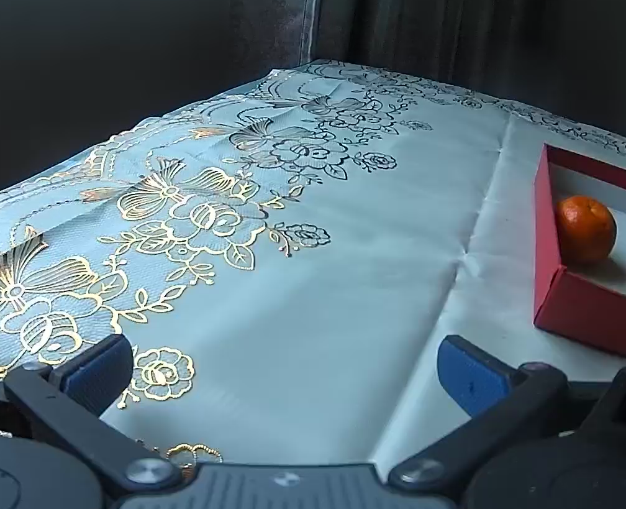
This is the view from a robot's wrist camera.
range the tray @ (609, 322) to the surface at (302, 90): 41.2 centimetres
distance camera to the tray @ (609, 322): 18.4 centimetres
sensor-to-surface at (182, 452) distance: 13.8 centimetres
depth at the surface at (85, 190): 27.2 centimetres
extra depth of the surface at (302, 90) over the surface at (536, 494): 44.7 centimetres
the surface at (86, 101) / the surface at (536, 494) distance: 77.3 centimetres
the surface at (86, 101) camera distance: 65.5 centimetres
